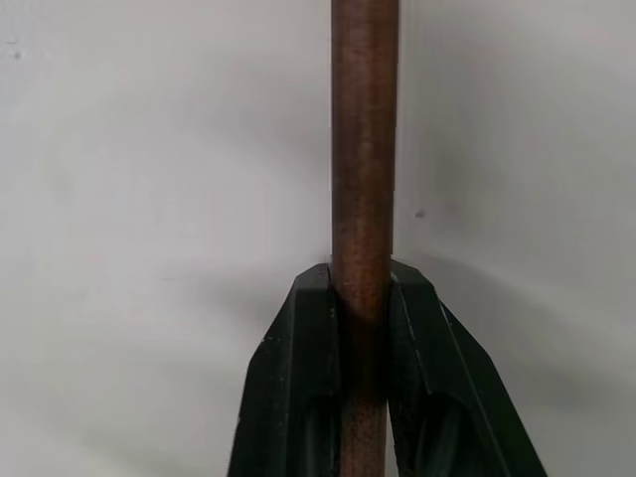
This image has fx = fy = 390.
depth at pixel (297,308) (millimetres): 70
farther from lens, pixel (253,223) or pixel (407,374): pixel (253,223)
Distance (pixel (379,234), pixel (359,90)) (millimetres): 26
